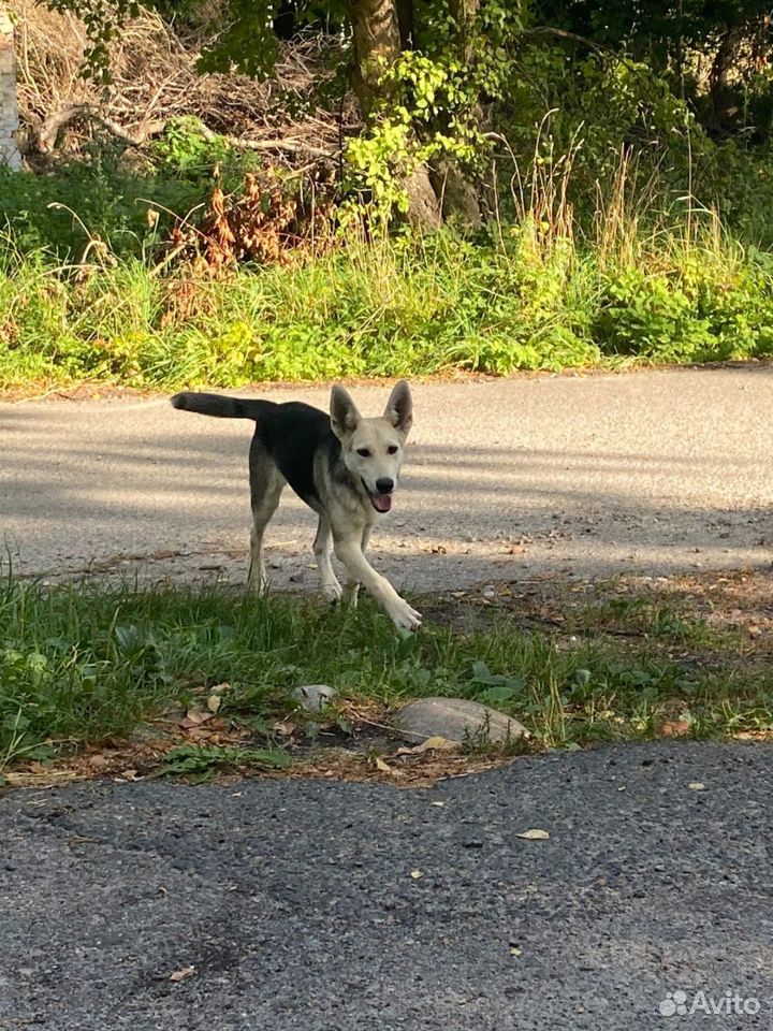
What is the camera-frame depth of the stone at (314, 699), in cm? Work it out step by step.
Edges: (294, 699), (335, 693)
Real size across the view: about 14.7 cm
Size in the image = sqrt((335 - 294)^2 + (699 - 693)^2) = 41 px
Focal length: about 1420 px
Distance from the camera = focal length * real size / size in the image = 1420 * 14.7 / 41 = 509.1 cm
